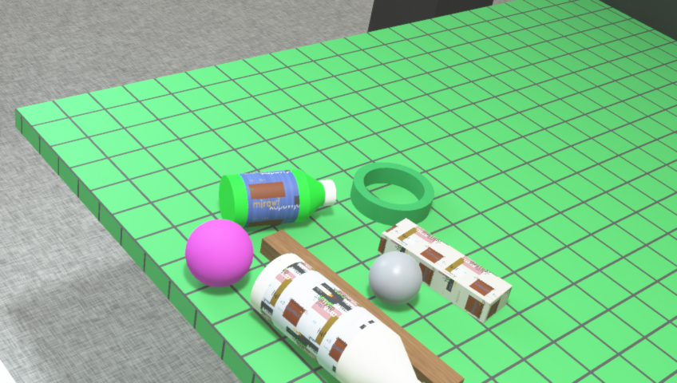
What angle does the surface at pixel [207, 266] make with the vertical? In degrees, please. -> 14
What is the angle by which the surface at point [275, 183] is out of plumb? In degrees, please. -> 69
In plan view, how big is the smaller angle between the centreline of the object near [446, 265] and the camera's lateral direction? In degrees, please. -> 41
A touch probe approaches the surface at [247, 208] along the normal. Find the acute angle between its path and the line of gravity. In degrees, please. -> 70
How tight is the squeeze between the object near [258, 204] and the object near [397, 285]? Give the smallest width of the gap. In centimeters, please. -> 11
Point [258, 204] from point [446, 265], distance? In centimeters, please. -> 22
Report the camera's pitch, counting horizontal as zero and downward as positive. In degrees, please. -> 35
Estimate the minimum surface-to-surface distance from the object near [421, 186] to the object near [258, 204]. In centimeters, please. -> 4
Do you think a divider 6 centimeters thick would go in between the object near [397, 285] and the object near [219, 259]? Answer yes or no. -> yes
